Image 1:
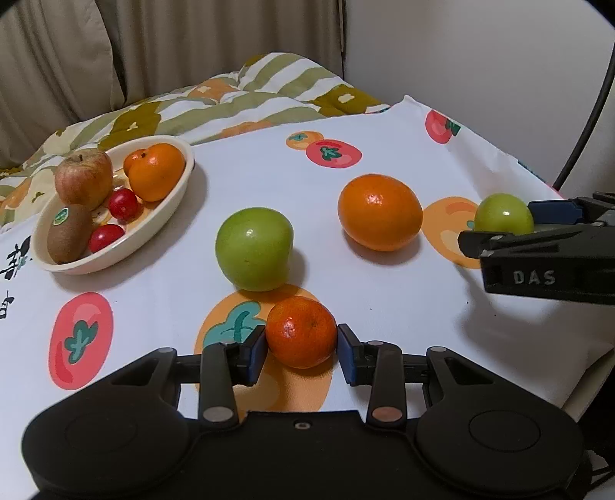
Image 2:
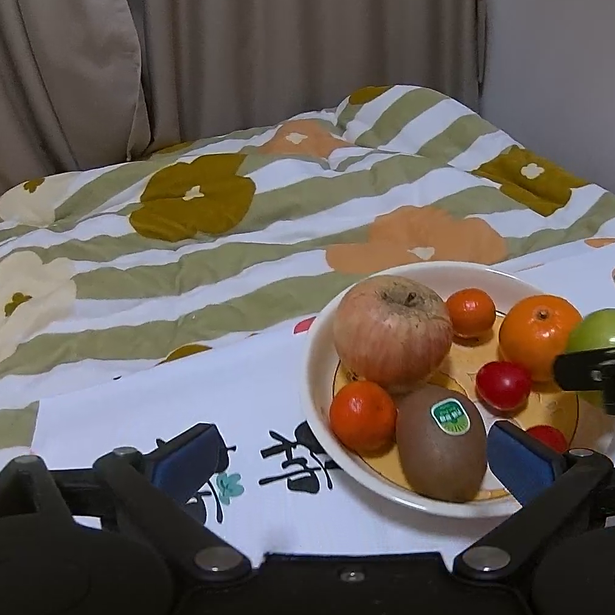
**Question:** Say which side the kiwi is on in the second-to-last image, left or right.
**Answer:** Left

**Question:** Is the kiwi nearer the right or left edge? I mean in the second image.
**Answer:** Right

